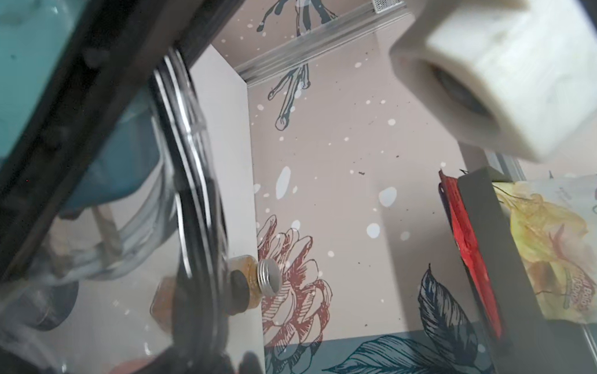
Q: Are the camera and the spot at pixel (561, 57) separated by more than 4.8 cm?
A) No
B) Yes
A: B)
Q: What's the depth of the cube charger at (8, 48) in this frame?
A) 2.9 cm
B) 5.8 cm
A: B)
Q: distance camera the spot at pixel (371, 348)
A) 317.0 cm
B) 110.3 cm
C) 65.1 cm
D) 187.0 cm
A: C)
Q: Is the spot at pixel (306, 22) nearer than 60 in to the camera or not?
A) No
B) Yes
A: B)
